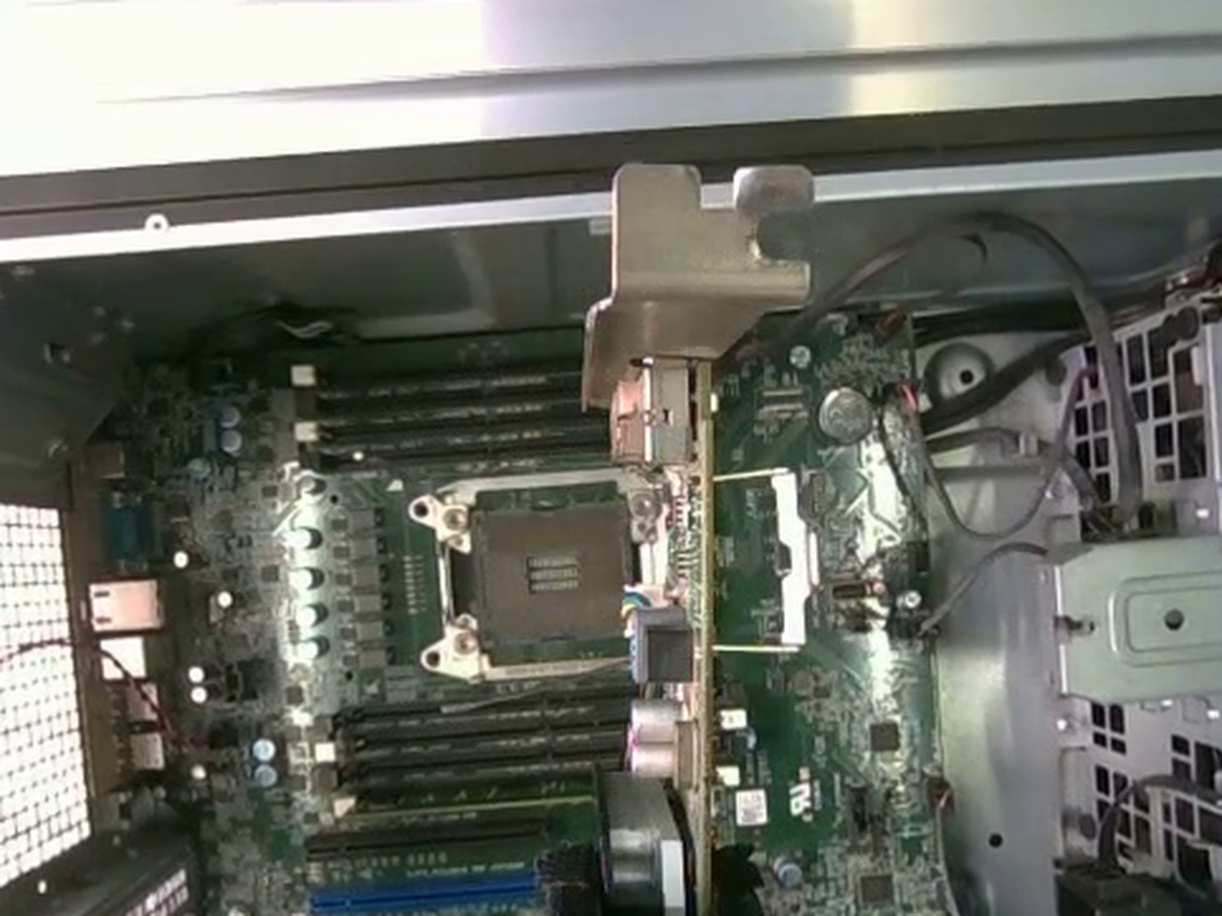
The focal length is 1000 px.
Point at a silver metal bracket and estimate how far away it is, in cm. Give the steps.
Pixel: (1162, 618)
Edge pixels: (1189, 540), (1198, 694)
Span in the image = √((1198 − 1189)² + (694 − 540)²) = 154 px
Actual span ≈ 4.7 cm
Depth = focal length × actual span / span in the image = 1000 × 4.7 / 154 = 30.5 cm
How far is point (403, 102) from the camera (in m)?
0.39
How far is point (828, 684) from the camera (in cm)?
37.9
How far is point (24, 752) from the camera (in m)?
0.30
